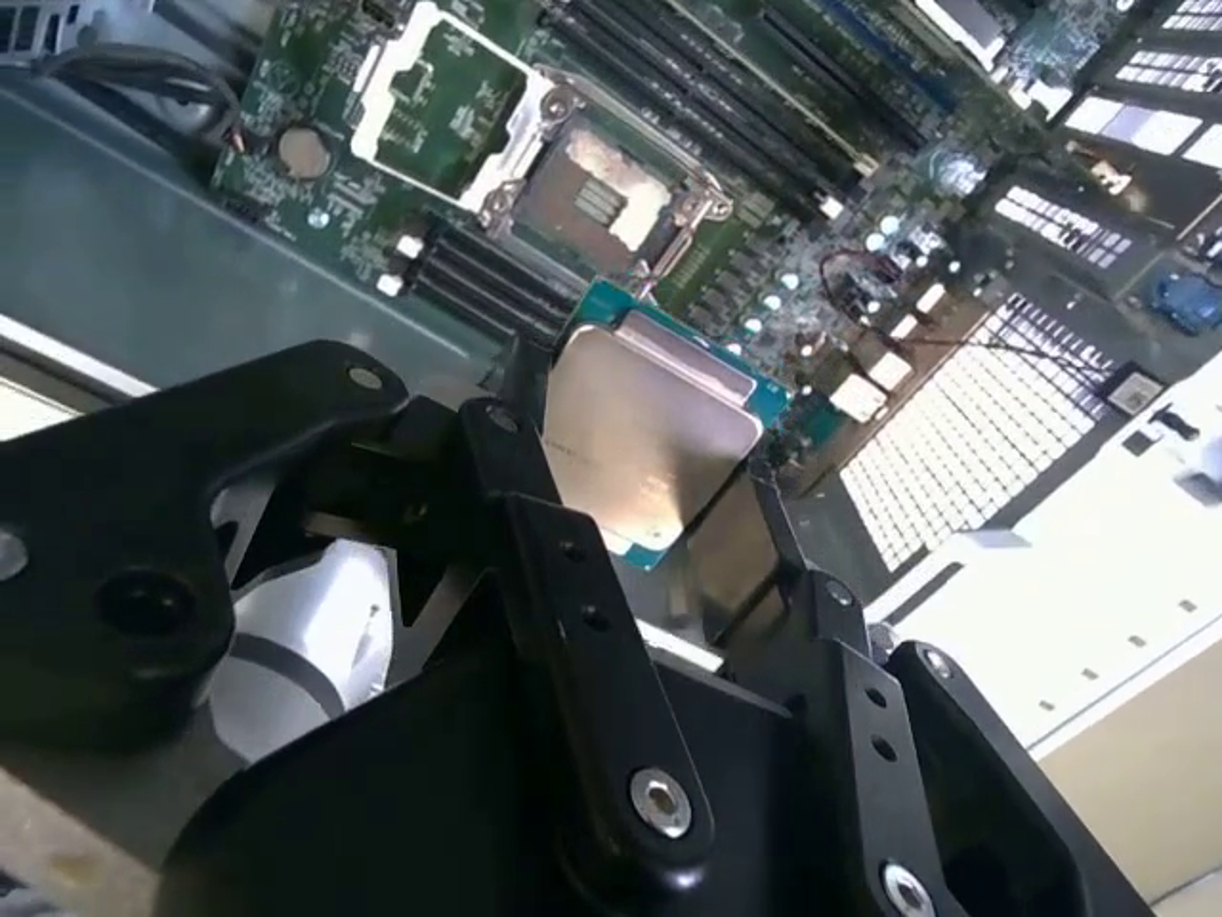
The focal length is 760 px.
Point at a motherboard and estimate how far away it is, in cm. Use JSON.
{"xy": [757, 163], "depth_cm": 32.4}
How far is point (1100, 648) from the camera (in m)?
0.537
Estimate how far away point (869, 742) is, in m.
0.082
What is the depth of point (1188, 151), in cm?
25.2
